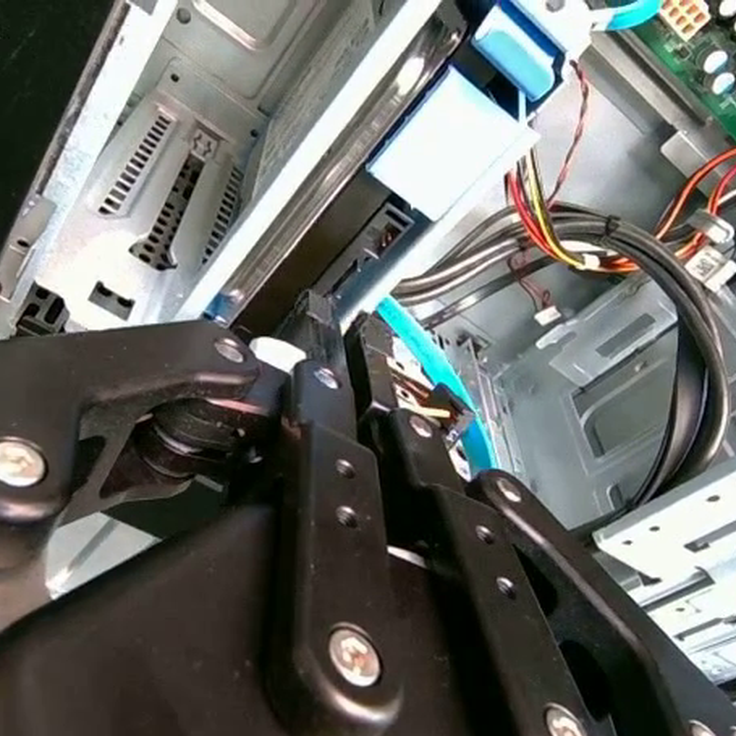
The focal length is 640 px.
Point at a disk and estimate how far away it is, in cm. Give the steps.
Pixel: (453, 154)
Endpoints: (408, 203), (492, 102)
Size in pixels = sqrt((492 - 408)^2 + (203 - 102)^2) = 131 px
True size ≈ 2.6 cm
Distance = focal length * true size / size in pixels = 640 * 2.6 / 131 = 12.7 cm
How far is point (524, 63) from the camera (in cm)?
11.6
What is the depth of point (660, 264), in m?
0.241
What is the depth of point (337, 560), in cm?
7.6
